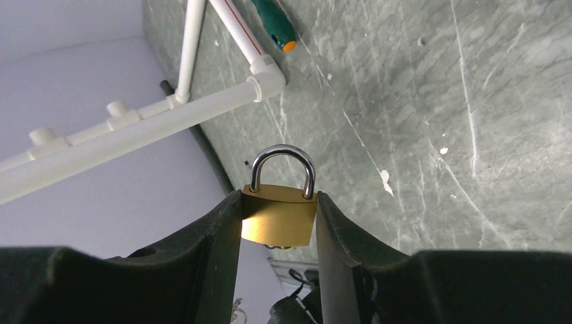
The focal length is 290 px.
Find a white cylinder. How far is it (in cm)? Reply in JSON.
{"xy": [26, 178], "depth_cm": 24.9}
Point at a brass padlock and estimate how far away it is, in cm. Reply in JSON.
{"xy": [278, 207], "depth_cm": 14.2}
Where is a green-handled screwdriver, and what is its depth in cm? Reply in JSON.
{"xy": [276, 23], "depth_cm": 32.2}
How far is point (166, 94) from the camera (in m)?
0.772
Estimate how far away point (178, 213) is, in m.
0.723
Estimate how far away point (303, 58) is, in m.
0.344
